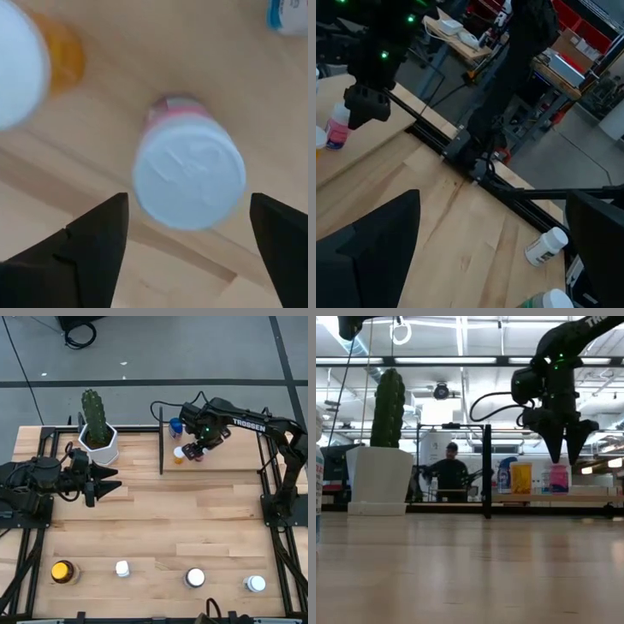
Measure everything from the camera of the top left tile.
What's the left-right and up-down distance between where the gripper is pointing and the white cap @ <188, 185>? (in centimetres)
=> 0.3 centimetres left / 1.4 centimetres up
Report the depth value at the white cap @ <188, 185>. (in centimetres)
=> 9.3 centimetres
